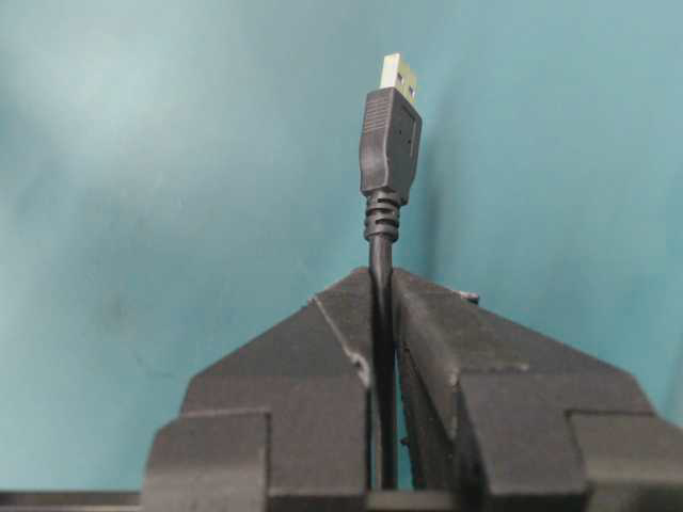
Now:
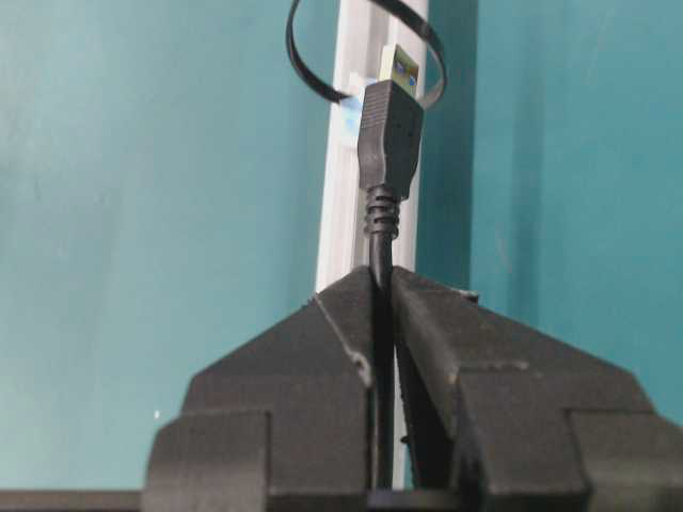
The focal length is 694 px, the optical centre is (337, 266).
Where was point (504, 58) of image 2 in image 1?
out of view
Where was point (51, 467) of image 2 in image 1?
out of view
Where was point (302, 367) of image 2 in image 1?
on the gripper
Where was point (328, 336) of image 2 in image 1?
on the gripper
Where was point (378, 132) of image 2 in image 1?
moved
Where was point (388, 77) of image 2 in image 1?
moved
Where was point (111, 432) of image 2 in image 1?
out of view
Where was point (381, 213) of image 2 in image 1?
moved
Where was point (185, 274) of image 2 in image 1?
out of view
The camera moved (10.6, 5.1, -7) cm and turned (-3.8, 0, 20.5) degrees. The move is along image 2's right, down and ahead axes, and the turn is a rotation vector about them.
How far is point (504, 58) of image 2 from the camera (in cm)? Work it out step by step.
In image 1: out of view, so can't triangulate
Depth by eye ≈ 25.8 cm
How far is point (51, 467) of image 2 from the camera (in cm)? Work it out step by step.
In image 1: out of view, so can't triangulate
Depth by eye ≈ 22.0 cm
